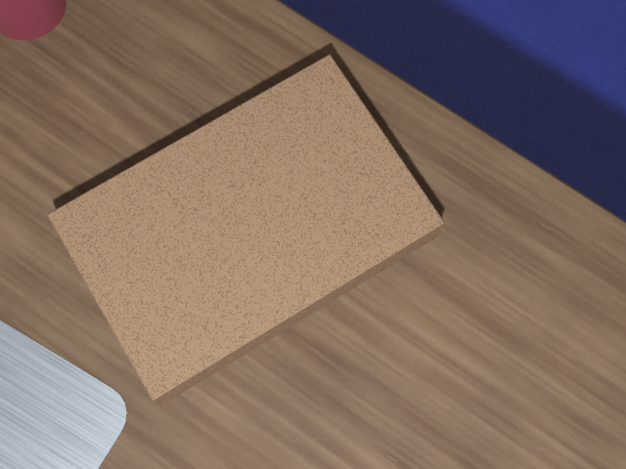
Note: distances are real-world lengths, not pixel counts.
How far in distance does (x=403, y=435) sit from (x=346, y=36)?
843mm

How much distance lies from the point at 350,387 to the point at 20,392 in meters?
0.174

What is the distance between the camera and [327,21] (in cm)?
124.7

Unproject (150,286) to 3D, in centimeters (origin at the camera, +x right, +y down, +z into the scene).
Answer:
(-8.3, 2.7, 47.3)

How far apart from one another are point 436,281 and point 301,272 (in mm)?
79

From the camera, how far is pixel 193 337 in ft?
1.529

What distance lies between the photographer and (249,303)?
0.471 meters

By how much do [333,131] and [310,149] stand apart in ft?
0.052

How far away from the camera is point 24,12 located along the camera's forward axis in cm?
50.7

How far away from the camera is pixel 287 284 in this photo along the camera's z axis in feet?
1.553

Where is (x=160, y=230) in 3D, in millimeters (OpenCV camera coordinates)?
(-79, -2, 481)

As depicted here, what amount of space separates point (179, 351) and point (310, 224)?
0.093m

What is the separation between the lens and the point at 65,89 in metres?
0.533

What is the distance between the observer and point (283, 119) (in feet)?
1.629

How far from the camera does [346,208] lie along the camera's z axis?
1.587 feet

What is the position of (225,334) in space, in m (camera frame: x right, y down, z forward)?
(-0.044, 0.050, 0.467)

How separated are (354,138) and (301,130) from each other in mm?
28

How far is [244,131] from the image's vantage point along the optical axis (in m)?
0.495
